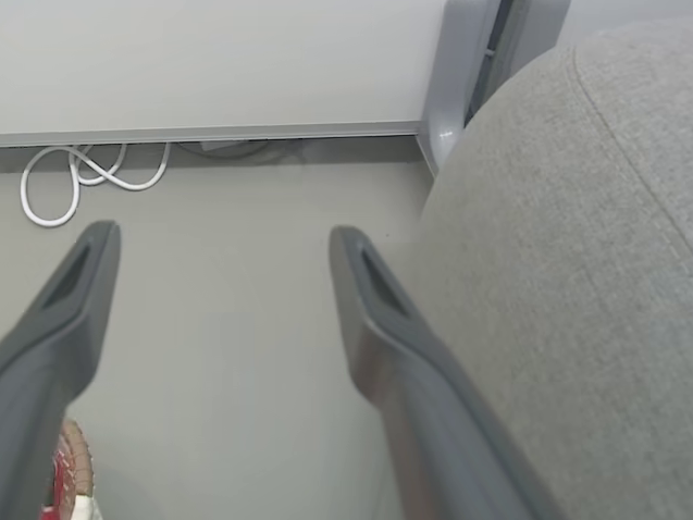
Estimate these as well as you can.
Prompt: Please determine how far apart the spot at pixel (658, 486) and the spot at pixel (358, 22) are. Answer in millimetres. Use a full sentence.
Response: Measured point to point, the spot at pixel (658, 486) and the spot at pixel (358, 22) are 491mm apart.

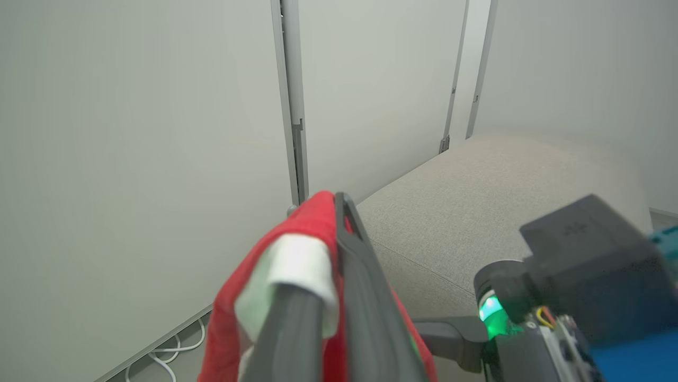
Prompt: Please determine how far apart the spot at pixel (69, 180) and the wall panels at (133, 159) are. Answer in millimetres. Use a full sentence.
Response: Measured point to point, the spot at pixel (69, 180) and the wall panels at (133, 159) are 97mm apart.

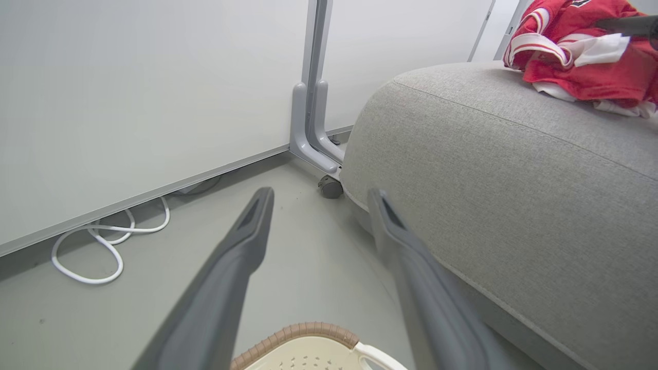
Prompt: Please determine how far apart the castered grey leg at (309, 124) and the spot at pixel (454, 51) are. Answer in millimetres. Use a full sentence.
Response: Measured point to point, the castered grey leg at (309, 124) and the spot at pixel (454, 51) are 892mm apart.

